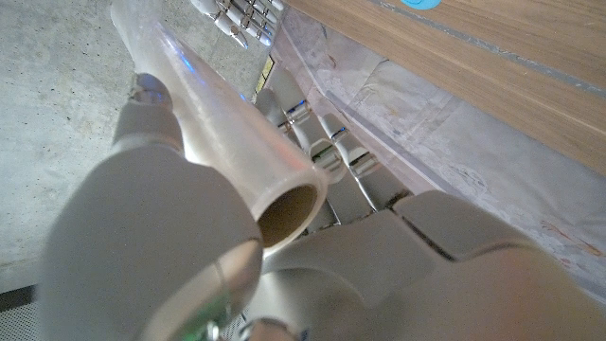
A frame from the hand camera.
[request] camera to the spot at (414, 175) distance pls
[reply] 61.2 centimeters, roughly.
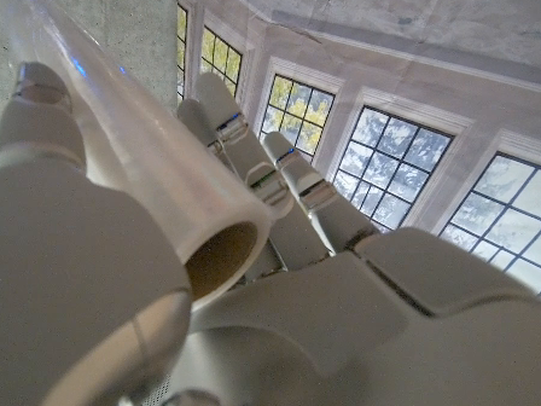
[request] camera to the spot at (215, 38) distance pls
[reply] 75.4 centimeters, roughly.
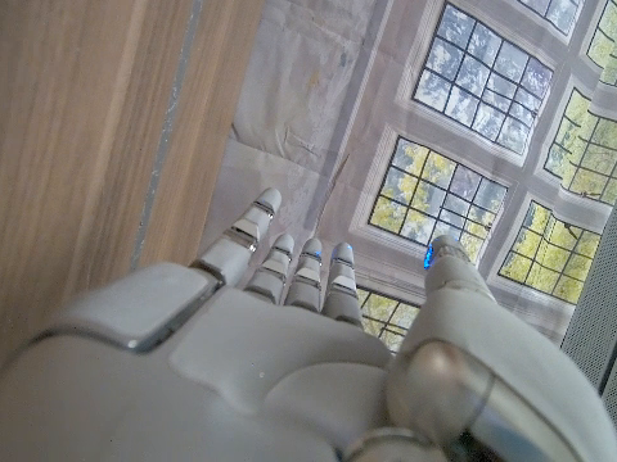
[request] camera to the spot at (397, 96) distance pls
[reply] 52.5 centimeters, roughly.
